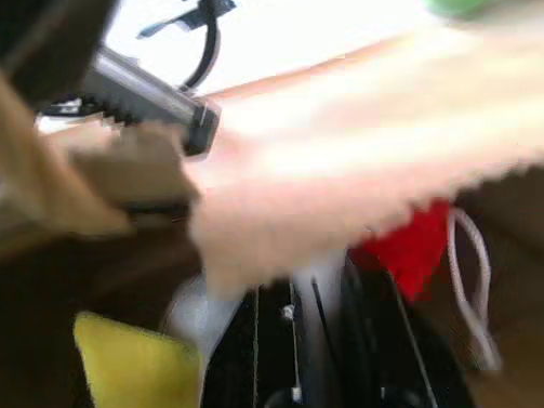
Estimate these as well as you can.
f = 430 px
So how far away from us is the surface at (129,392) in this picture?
3.6 in

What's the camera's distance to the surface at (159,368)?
3.5 in

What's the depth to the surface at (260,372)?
2.4 in

